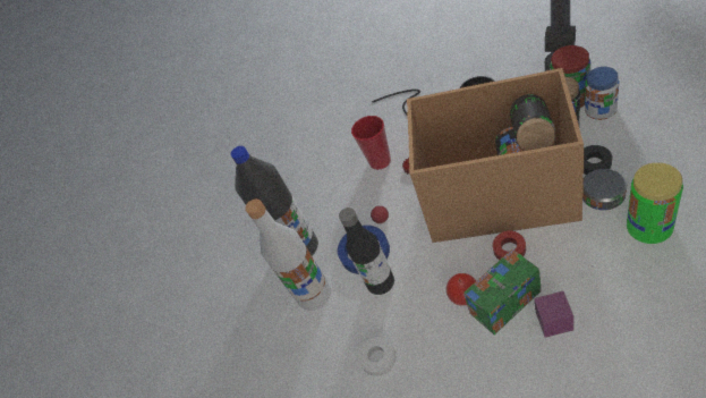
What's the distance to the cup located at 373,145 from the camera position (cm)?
About 132.2 cm.
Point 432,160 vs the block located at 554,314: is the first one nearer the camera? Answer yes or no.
No.
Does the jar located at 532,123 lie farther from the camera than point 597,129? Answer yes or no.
No.
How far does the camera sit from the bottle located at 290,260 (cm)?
About 107.2 cm.
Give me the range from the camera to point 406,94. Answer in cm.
About 153.2 cm.
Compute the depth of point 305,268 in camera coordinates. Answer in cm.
About 111.0 cm.
